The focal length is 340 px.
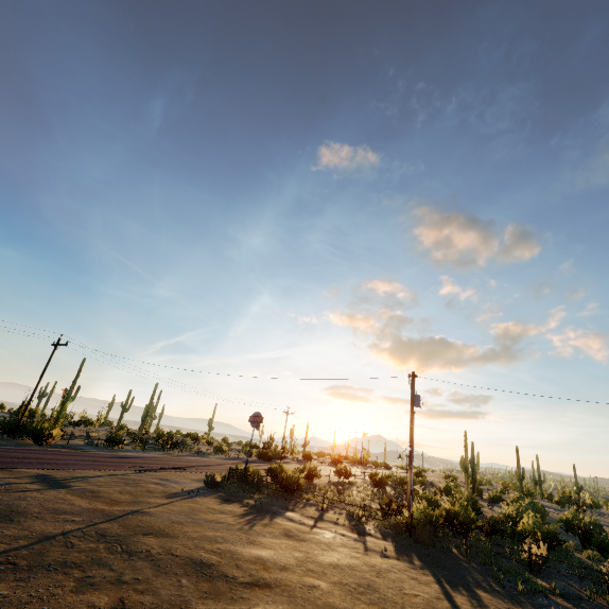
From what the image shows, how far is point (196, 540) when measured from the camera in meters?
10.7

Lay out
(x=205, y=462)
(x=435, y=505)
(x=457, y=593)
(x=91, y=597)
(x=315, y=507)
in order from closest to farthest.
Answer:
(x=91, y=597), (x=457, y=593), (x=315, y=507), (x=435, y=505), (x=205, y=462)

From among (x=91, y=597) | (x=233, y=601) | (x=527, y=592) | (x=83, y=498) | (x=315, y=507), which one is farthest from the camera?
(x=315, y=507)

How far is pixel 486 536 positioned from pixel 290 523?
35.7 feet

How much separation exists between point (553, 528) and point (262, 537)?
16706mm

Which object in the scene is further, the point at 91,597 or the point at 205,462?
the point at 205,462

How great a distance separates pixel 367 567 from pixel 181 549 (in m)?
5.94

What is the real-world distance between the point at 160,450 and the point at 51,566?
113ft

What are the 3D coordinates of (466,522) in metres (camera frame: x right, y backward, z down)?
(8.99, -18.85, 12.19)

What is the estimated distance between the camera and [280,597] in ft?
26.5

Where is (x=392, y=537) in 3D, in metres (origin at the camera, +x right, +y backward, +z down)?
(4.15, -16.12, 11.07)

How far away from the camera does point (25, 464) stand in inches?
684

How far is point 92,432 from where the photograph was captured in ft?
133

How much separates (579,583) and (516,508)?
1113cm

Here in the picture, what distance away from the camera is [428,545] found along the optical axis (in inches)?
605

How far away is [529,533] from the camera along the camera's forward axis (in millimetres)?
18458

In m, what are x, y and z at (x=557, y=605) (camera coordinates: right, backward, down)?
(7.96, -10.67, 9.50)

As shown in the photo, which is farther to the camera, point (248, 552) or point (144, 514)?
point (144, 514)

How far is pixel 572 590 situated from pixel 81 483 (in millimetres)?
20498

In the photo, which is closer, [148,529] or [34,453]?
[148,529]

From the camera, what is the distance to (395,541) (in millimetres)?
15035

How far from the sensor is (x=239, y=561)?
9654 mm

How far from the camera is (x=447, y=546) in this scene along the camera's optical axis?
15.4 metres
